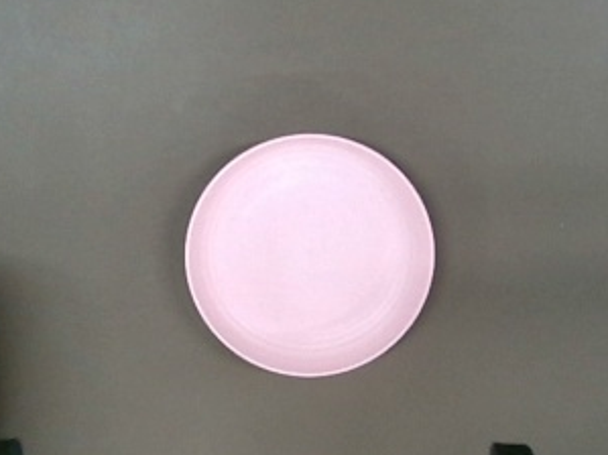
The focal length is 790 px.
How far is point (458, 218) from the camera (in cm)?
64.7
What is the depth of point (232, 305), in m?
0.65
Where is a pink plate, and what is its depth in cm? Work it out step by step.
Location: (310, 256)
Opposite edges: (186, 255), (436, 255)
Span in the image = 436 - 186 = 250 px
Actual span ≈ 20.1 cm
Depth = focal length * actual span / span in the image = 790 * 20.1 / 250 = 63.5 cm
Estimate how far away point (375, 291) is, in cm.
64.9
